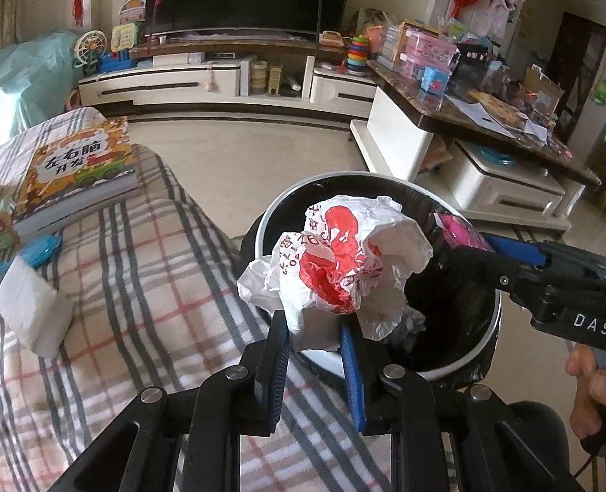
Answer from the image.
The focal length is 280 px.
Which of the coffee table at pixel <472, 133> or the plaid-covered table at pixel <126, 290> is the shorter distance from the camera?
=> plaid-covered table
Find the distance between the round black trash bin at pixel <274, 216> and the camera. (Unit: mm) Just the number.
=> 218
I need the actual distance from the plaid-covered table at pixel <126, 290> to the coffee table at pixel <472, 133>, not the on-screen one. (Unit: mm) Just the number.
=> 896
